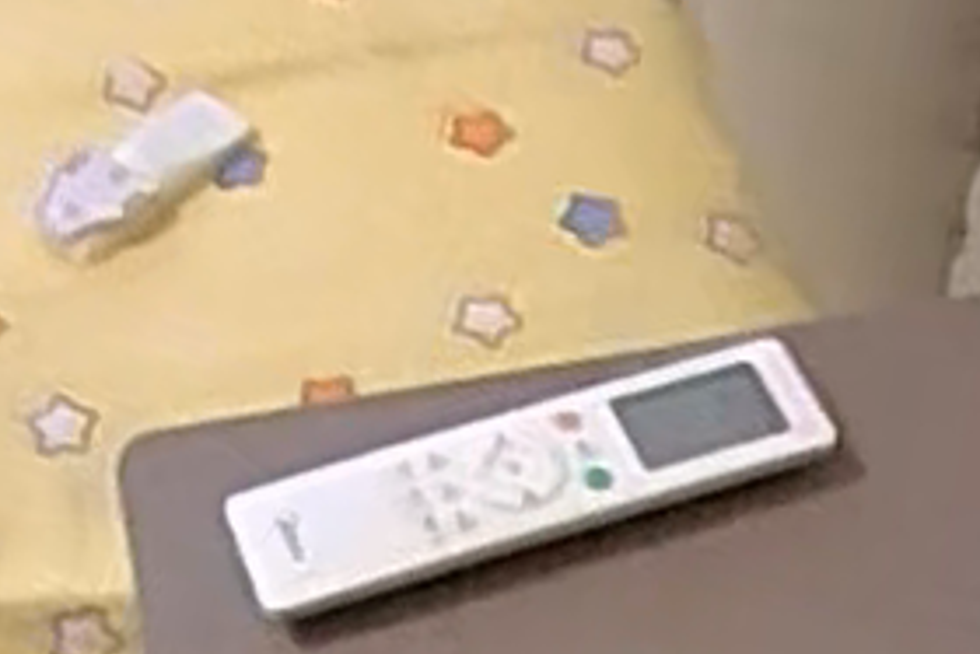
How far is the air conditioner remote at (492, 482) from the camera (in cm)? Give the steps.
Opposite edges: (241, 567), (816, 390)
Real size ≈ 19.8 cm
Apparent size = √((816 − 241)² + (567 − 390)²) = 602 px
Focal length ≈ 2430 px
Depth = focal length × real size ÷ apparent size = 2430 × 19.8 ÷ 602 = 79.9 cm
